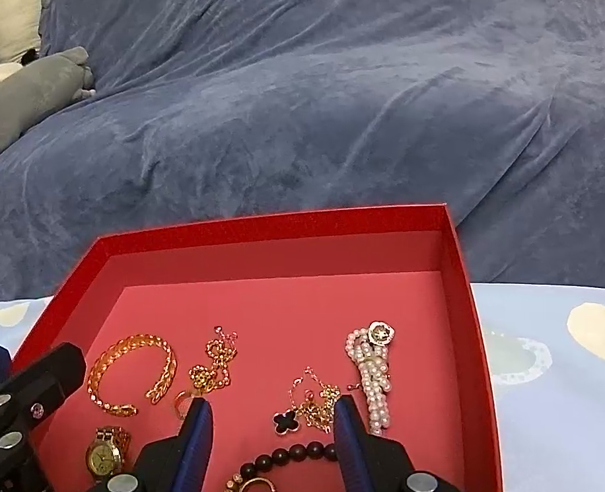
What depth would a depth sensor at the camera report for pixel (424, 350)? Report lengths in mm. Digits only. 203
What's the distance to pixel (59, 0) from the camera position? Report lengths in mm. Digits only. 1097
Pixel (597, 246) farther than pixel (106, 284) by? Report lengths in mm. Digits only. 290
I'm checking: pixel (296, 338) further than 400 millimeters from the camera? no
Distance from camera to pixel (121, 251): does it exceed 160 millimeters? yes
